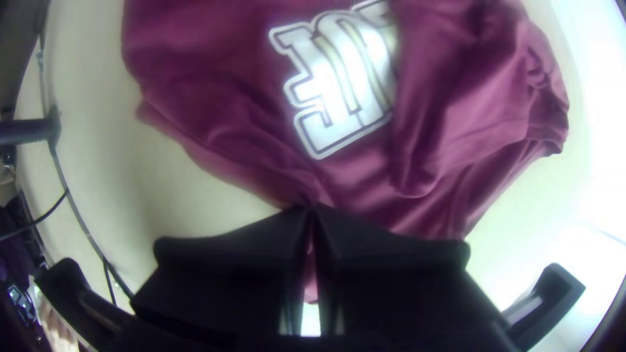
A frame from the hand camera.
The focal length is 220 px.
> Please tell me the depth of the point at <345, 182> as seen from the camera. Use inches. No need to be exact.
6 in
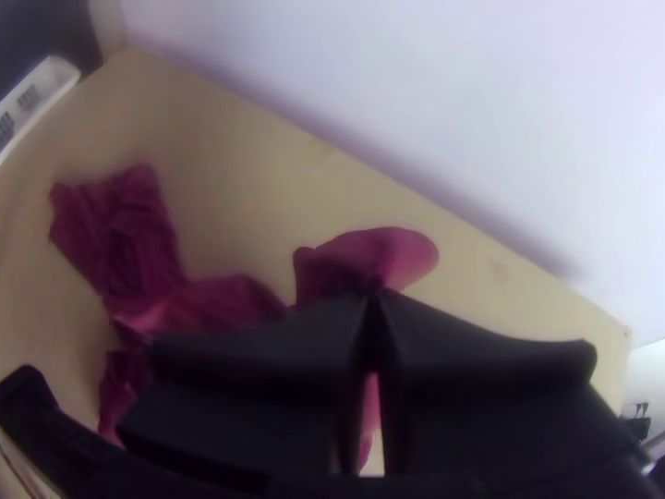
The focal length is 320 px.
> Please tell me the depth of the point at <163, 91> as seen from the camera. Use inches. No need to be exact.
19 in
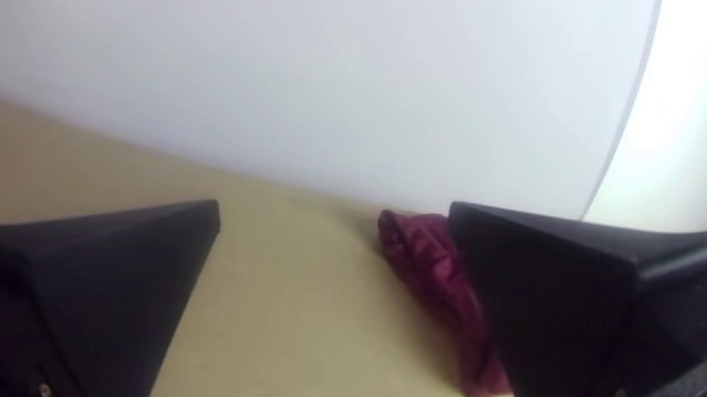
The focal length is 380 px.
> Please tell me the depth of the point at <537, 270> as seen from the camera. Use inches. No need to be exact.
3 in
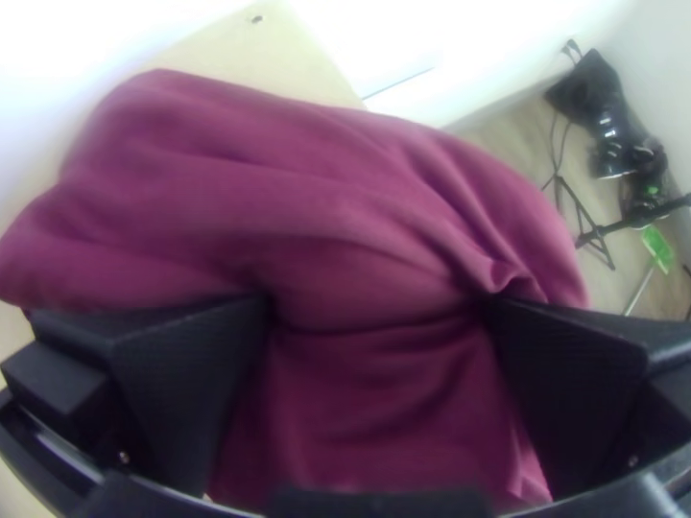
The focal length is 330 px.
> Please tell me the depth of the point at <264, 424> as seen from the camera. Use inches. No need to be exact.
4 in
